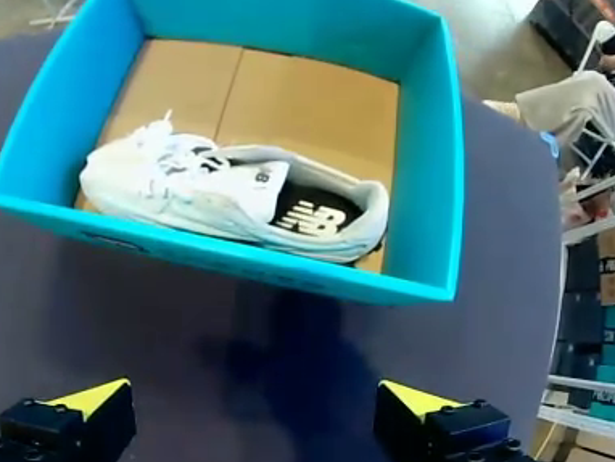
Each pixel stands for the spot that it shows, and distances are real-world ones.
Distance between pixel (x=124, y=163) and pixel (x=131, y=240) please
Straight line: 8.9 cm.

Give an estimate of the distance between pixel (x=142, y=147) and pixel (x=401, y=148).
They're about 27.9 cm apart.

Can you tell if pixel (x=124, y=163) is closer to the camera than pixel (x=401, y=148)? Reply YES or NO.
YES.

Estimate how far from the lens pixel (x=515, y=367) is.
It's about 37.1 cm away.

